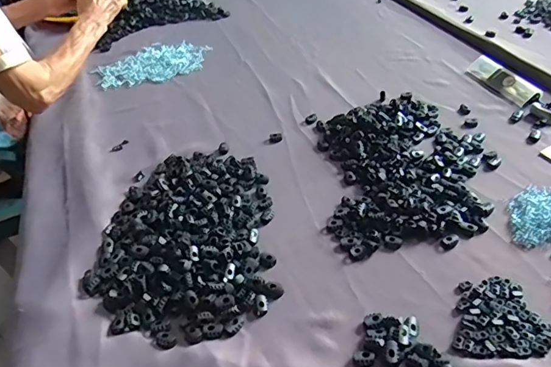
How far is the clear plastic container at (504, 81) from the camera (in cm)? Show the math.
Edges: (473, 61), (537, 100)
Physical size ≈ 14.3 cm
Size in the image = √((537 - 473)² + (100 - 61)²) = 75 px
Focal length ≈ 450 px
Distance = focal length · physical size / size in the image = 450 · 14.3 / 75 = 85.8 cm
